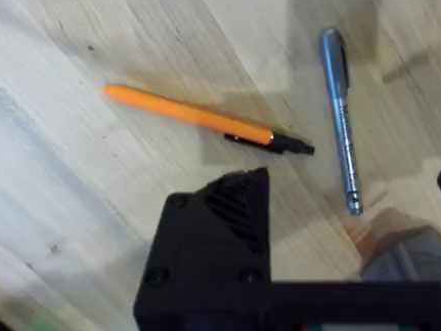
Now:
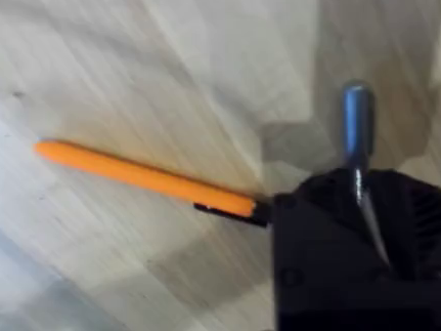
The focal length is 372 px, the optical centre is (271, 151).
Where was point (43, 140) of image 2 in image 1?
[108, 85]
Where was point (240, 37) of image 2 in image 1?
out of view
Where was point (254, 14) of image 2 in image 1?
out of view
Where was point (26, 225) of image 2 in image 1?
[89, 163]
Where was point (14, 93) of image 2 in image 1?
[89, 47]
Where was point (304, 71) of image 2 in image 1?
[304, 20]
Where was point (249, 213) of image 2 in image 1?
[268, 142]
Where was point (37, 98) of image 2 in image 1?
[105, 51]
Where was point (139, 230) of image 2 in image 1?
[179, 163]
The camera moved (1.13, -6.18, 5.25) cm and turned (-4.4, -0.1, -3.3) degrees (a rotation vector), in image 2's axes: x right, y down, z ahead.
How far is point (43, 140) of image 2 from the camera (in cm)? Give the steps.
Match in image 1: (108, 85)
Lens distortion: small
Without the rotation = (108, 85) rotated by (4.4, 0.1, 3.3) degrees = (111, 46)
Shift in y = 46 - 140 = -94 px
Pixels from centre = 46 - 151 = -105 px
Depth = (focal length * move down - pixels from centre * move ahead) / shift = (372 * (-6.18) - (-105) * 5.25) / (-94) = (-2298.96 - (-551.25)) / (-94) = -1747.71 / (-94) = 18.6 cm
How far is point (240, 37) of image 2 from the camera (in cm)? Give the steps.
Match in image 1: out of view, so can't triangulate
Estimated depth ≈ 16.8 cm
